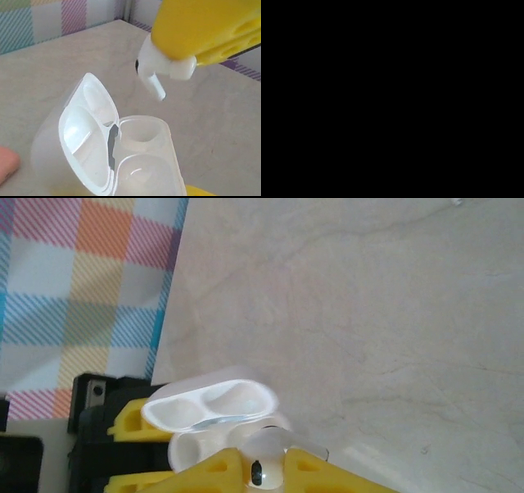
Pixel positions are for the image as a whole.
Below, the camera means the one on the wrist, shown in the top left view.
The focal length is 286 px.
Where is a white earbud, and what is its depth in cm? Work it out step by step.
Position in the image: (156, 71)
Edges: (137, 59), (180, 80)
Size in pixels = √((180 - 137)² + (80 - 59)²) = 48 px
Actual size ≈ 1.8 cm
Depth = focal length · actual size / size in pixels = 286 · 1.8 / 48 = 10.7 cm
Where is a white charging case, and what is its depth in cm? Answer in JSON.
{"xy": [144, 174], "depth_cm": 7.6}
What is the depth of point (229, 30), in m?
0.09
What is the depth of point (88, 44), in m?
0.70
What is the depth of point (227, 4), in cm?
8.6
